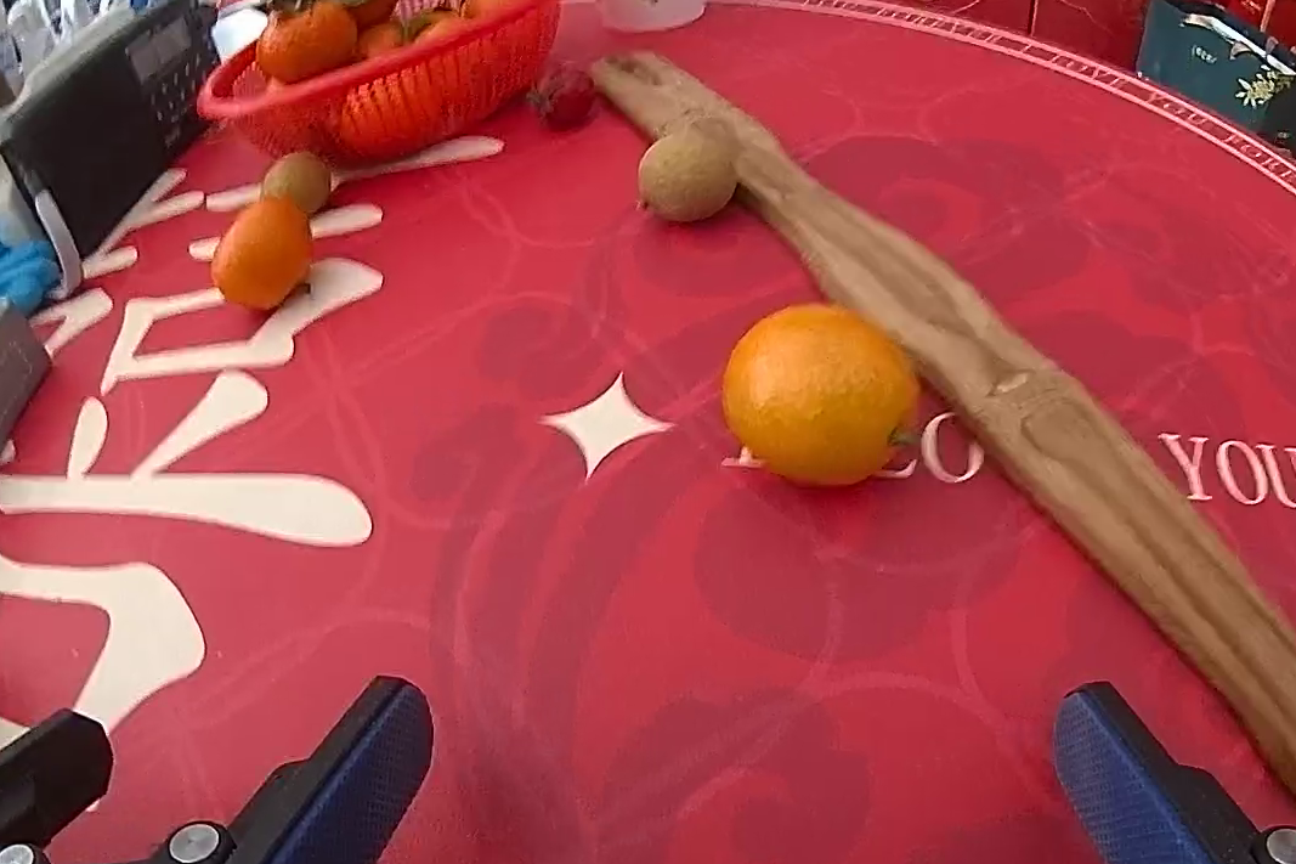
Query: If this photo were printed on thin paper and viewed through the back against a light, would the strawberry at (569, 101) appear to the left or right of the orange at (818, 394)?
1: right
2: left
Result: 1
Query: A horizontal line sweeps down the photo from the top edge. Which of the strawberry at (569, 101) or the orange at (818, 394) does it touch first?
1: the orange
2: the strawberry
Result: 2
Query: To put the orange at (818, 394) on the opposite side of the strawberry at (569, 101) in the camera's view, should it be moved right or left?
1: right
2: left
Result: 2
